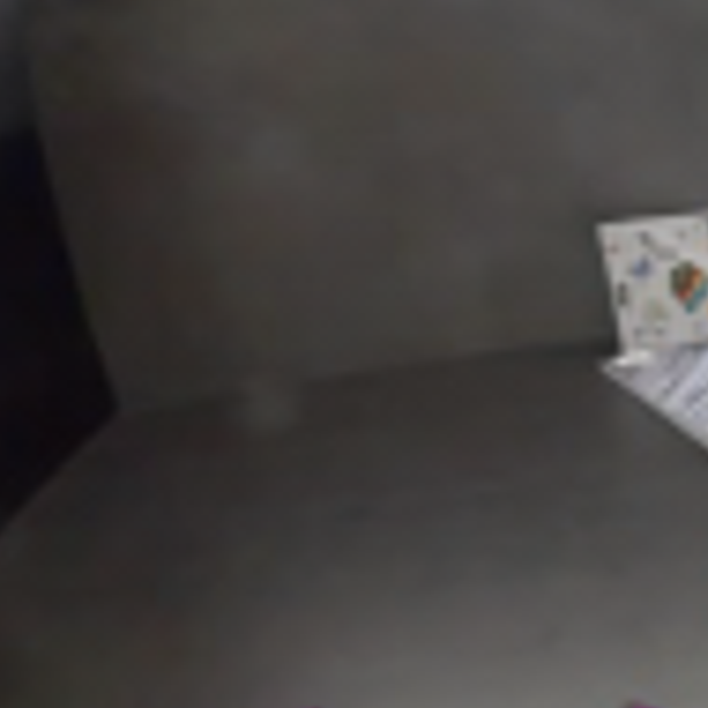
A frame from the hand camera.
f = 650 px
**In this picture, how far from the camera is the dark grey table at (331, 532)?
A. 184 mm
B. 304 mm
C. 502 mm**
C. 502 mm

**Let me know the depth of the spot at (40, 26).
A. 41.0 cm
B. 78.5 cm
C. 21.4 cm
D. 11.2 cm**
B. 78.5 cm

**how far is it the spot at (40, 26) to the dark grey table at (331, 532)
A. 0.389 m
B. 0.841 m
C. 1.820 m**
B. 0.841 m

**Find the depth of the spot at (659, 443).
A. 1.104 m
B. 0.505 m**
B. 0.505 m

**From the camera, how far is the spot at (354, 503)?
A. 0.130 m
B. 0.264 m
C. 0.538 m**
C. 0.538 m

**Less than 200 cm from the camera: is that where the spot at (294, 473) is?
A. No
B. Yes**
B. Yes

